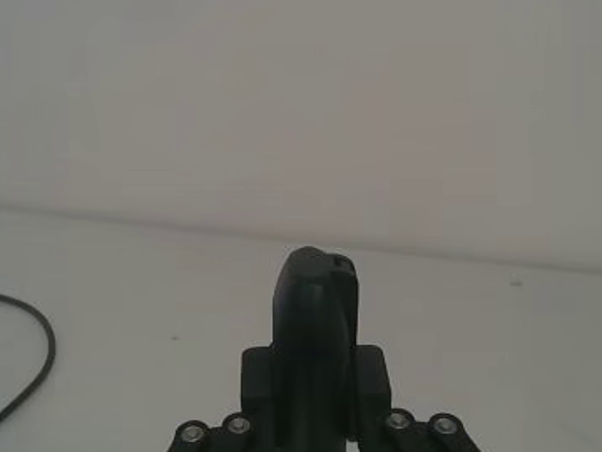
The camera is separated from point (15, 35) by 55 cm.
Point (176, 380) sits 38 cm from the camera.
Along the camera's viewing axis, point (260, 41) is 52 cm out.
